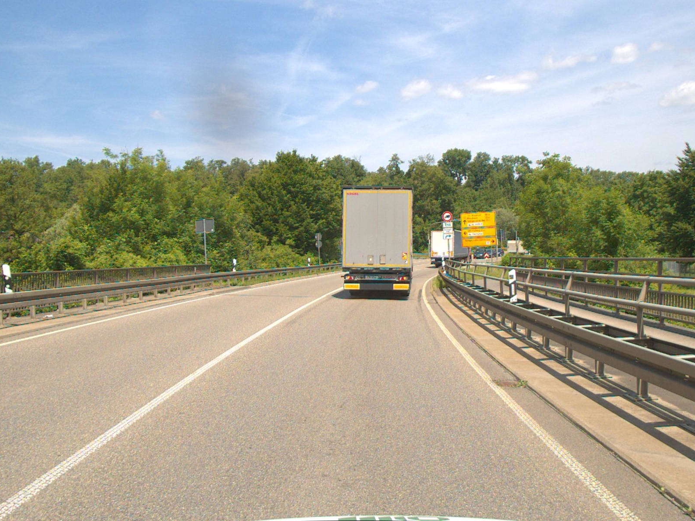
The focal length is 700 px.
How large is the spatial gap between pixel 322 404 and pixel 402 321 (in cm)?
969

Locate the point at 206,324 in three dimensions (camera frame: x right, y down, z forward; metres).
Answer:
(-3.08, 1.35, 15.43)

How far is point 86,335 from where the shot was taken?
13.4m

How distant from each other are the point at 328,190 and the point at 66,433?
63440 mm

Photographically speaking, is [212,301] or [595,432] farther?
[212,301]

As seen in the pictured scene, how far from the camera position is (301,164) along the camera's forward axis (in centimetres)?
6648

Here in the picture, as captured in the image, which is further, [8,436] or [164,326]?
[164,326]

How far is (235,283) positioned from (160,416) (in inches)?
1057

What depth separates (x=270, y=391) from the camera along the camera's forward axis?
26.7 feet

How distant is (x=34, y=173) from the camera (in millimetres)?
73361

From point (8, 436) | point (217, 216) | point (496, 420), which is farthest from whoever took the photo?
point (217, 216)

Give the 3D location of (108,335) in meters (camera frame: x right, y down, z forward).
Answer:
(-4.59, 1.37, 13.56)

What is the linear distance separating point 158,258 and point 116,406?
2478 centimetres

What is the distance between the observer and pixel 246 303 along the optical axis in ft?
73.3

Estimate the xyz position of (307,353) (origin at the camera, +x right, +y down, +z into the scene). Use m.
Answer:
(-0.64, 1.41, 11.19)

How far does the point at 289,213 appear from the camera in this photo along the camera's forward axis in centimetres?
6306

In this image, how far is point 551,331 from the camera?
956 cm

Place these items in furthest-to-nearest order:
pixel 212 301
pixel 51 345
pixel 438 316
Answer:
1. pixel 212 301
2. pixel 438 316
3. pixel 51 345

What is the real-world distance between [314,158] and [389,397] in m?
64.2

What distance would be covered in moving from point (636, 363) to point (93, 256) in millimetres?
26567

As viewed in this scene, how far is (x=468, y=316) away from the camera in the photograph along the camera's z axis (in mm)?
17184

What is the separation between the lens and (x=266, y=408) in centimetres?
737

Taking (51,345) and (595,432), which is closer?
(595,432)
